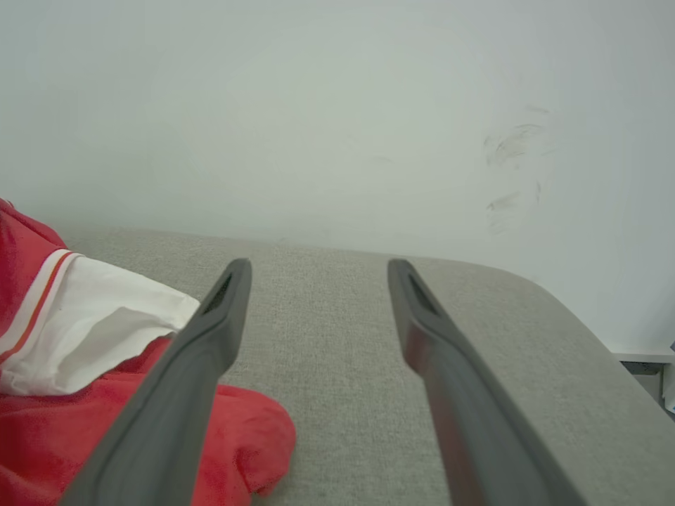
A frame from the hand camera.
* **the surface at <508, 125> z distance from camera:** 507 millimeters
* **lens-to-surface at <524, 59> distance:** 465 millimeters
* **the surface at <619, 46> distance from lens:** 462 millimeters
* **the surface at <318, 166> z distance from camera:** 517 millimeters
* **depth at the surface at <347, 267>:** 364 millimeters
* **closest between the surface at <567, 195> and the surface at <12, 446>:** the surface at <12, 446>
